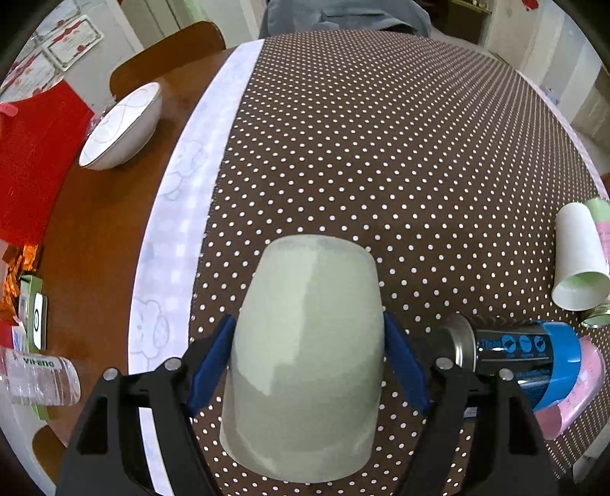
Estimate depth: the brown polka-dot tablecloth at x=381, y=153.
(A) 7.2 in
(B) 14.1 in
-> A
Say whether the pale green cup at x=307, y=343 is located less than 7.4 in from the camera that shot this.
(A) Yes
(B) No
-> A
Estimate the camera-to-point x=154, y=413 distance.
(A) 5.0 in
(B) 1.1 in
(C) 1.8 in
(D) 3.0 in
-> C
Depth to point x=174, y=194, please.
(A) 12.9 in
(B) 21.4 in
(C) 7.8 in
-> C
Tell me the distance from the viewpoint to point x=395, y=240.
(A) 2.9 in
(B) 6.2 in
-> B
